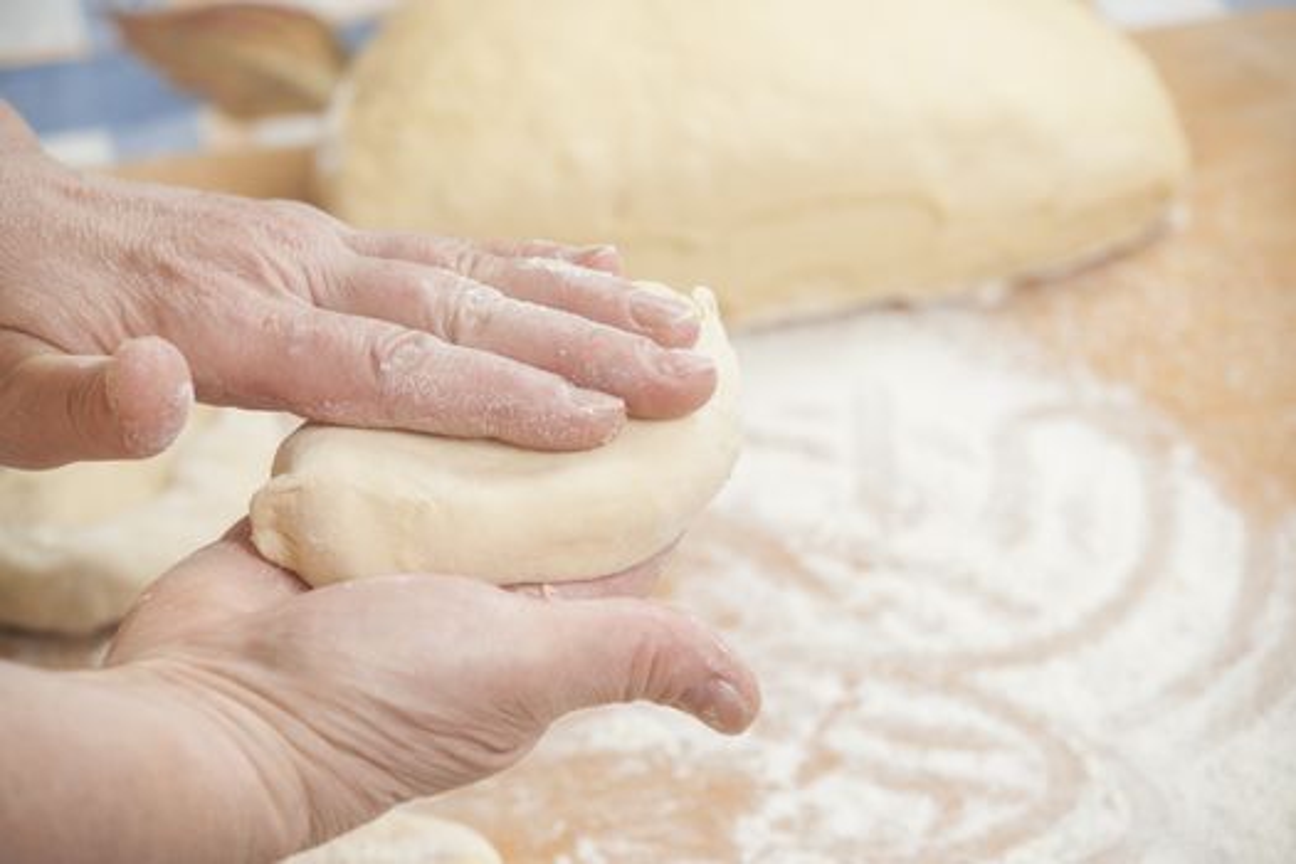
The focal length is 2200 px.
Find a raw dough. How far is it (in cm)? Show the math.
Location: (494, 497)
Opposite edges: (253, 531), (731, 462)
Size in the image = √((731 - 253)² + (531 - 462)²) = 483 px
True size ≈ 11.0 cm
Distance = focal length × true size / size in the image = 2200 × 11.0 / 483 = 50.1 cm
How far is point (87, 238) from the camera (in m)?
0.537
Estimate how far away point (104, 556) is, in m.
0.623
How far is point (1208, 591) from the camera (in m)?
0.652
